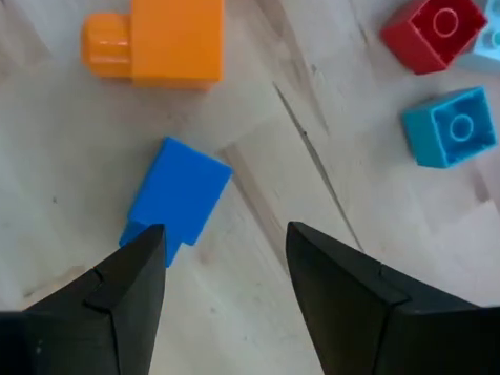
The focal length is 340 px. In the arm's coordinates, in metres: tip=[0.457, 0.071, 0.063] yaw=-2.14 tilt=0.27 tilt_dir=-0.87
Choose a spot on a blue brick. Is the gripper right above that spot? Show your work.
Blue brick: pixel (178, 196)
Where the gripper would land: (218, 217)
Gap right in the image: about -0.018 m
Gap up in the image: about 0.009 m
Image right, in the arm's axes = (cos(yaw), sin(yaw)) = (cos(-2.14), sin(-2.14)) = (-0.539, -0.842)
Image up, in the arm's axes = (-sin(yaw), cos(yaw)) = (0.842, -0.539)
Move = gap right * image right + gap up * image up = -0.018 * (-0.539, -0.842) + 0.009 * (0.842, -0.539) = (0.017, 0.010) m
New position = tip + move = (0.457, 0.071) + (0.017, 0.010) = (0.474, 0.081) m
Length of the move = sqrt(0.017^2 + 0.010^2) = 0.01972 m
Lined up (within 0.02 m)? 0.01972 < 0.02, so yes
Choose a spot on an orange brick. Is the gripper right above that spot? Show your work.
Orange brick: pixel (163, 39)
Where the gripper would land: (218, 217)
Gap right in the image: about -0.023 m
Gap up in the image: about 0.073 m
Image right, in the arm's axes = (cos(yaw), sin(yaw)) = (cos(-2.14), sin(-2.14)) = (-0.539, -0.842)
Image up, in the arm's axes = (-sin(yaw), cos(yaw)) = (0.842, -0.539)
Move = gap right * image right + gap up * image up = -0.023 * (-0.539, -0.842) + 0.073 * (0.842, -0.539) = (0.074, -0.020) m
New position = tip + move = (0.457, 0.071) + (0.074, -0.020) = (0.531, 0.051) m
Length of the move = sqrt(0.074^2 + (-0.020)^2) = 0.077 m
Lined up (within 0.02 m)? 0.077 >= 0.02, so no
